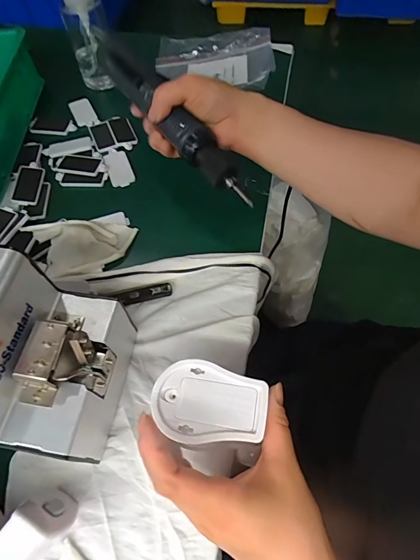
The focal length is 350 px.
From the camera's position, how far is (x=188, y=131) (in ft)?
1.19

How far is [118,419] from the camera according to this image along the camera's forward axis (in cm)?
32.9

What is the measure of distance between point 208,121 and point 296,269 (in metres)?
0.61

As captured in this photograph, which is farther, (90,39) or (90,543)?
(90,39)

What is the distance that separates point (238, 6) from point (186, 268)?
211.9 cm

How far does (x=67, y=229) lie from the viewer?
0.40 metres

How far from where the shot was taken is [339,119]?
2143mm

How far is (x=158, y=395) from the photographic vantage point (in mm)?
279

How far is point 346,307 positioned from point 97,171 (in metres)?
1.02

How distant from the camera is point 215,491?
0.734 feet

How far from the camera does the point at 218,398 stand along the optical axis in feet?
0.90

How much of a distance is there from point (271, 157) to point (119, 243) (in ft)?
0.67

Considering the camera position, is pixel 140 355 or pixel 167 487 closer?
pixel 167 487

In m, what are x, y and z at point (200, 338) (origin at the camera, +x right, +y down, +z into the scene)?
(-0.010, 0.060, 0.363)

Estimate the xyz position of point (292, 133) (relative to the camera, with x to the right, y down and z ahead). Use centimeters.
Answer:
(8.3, -14.7, 35.1)

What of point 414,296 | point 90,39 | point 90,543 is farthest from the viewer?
point 414,296

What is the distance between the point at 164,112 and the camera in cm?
35.6

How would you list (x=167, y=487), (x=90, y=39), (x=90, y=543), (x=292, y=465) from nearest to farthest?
(x=167, y=487) < (x=292, y=465) < (x=90, y=543) < (x=90, y=39)

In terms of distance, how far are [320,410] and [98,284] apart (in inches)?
17.98

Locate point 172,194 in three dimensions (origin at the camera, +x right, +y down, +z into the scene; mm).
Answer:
(-51, -115, 471)

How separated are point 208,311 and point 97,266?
0.14 metres

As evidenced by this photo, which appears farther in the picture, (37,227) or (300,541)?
(37,227)

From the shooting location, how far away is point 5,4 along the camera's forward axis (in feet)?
4.63
